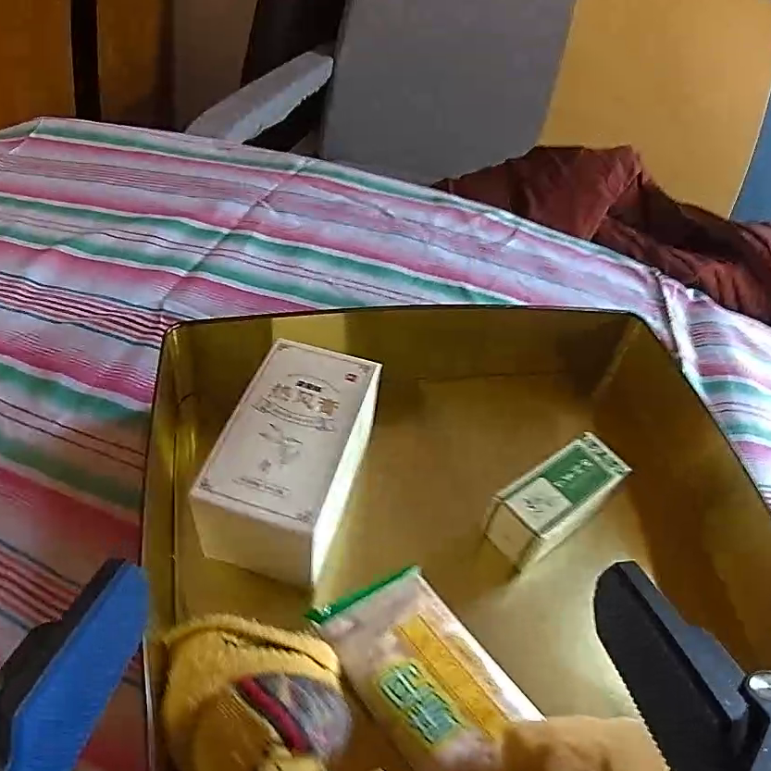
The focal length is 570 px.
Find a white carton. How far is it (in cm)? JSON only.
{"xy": [281, 466], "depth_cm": 21.6}
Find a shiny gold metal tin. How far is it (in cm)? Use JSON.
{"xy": [690, 405], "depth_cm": 27.9}
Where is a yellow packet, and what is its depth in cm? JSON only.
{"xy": [429, 688], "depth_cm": 18.6}
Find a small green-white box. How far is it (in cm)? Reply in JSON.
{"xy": [554, 498], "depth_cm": 24.5}
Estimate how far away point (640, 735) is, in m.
0.150
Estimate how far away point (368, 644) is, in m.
0.197
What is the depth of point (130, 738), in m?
0.179
